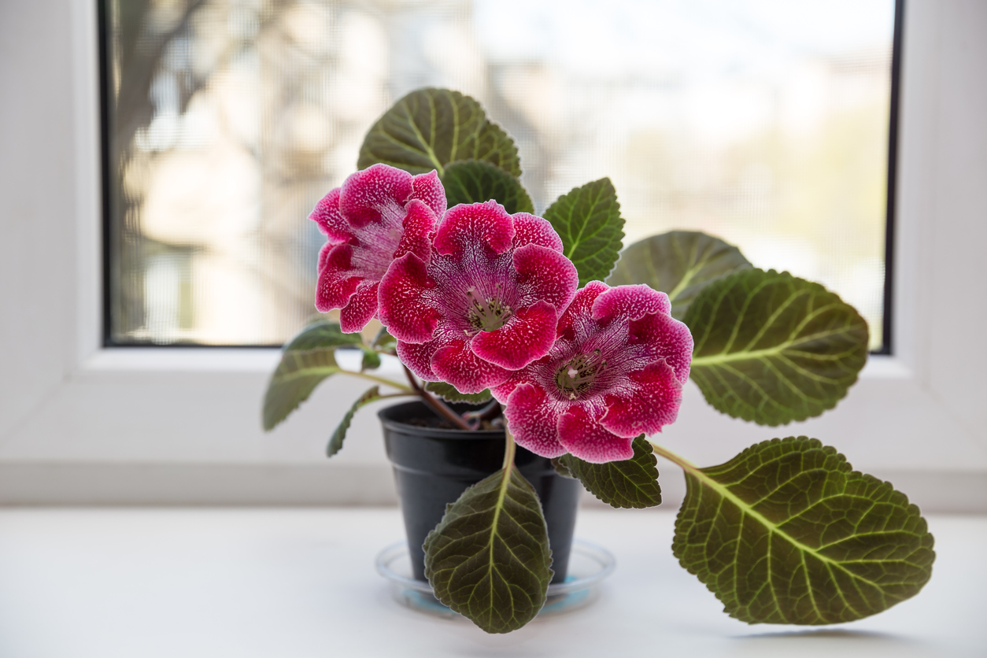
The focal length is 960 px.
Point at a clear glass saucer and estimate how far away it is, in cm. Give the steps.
Position in the image: (558, 593)
Edges: (382, 575), (613, 569)
Apparent size = sqrt((613 - 382)^2 + (575 - 569)^2) = 231 px
Physical size ≈ 12.9 cm
Depth = focal length * physical size / apparent size = 960 * 12.9 / 231 = 53.6 cm
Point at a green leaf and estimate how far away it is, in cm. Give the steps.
Position in the image: (800, 537)
Edges: (678, 515), (933, 559)
Apparent size = sqrt((933 - 678)^2 + (559 - 515)^2) = 259 px
Physical size ≈ 12.2 cm
Depth = focal length * physical size / apparent size = 960 * 12.2 / 259 = 45.2 cm
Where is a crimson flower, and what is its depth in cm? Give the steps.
Position in the image: (602, 376)
Edges: (525, 447), (669, 311)
Apparent size = sqrt((669 - 525)^2 + (447 - 311)^2) = 198 px
Physical size ≈ 8.2 cm
Depth = focal length * physical size / apparent size = 960 * 8.2 / 198 = 39.8 cm
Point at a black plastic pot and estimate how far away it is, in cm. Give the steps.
Position in the image: (462, 468)
Edges: (385, 445), (574, 522)
Apparent size = sqrt((574 - 385)^2 + (522 - 445)^2) = 204 px
Physical size ≈ 10.8 cm
Depth = focal length * physical size / apparent size = 960 * 10.8 / 204 = 50.8 cm
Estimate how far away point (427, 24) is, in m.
0.738
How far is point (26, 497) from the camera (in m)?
0.704
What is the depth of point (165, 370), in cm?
71.0
